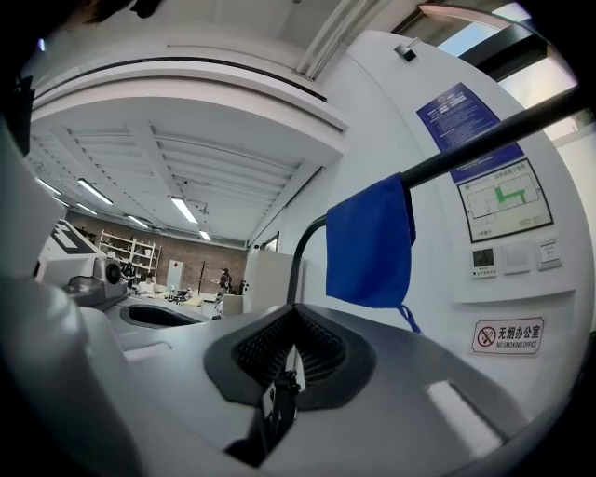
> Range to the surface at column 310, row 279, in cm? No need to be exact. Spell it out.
one hundred thirteen centimetres
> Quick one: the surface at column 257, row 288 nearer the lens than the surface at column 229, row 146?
yes
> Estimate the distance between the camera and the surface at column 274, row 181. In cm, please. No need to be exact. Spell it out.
one hundred eighty-seven centimetres
